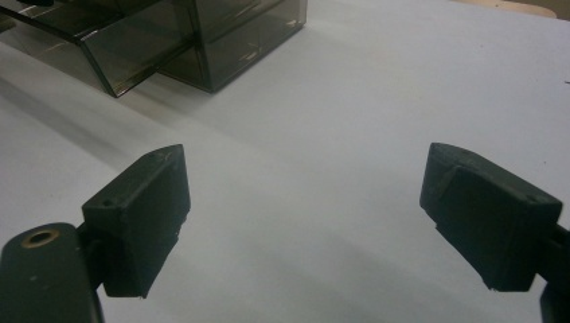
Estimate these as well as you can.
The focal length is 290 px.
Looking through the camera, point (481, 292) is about 115 mm away.
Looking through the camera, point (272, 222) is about 137 mm away.
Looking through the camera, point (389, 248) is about 128 mm away.
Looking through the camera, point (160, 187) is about 68 mm away.
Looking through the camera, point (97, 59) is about 131 mm away.
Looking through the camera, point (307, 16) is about 290 mm away.
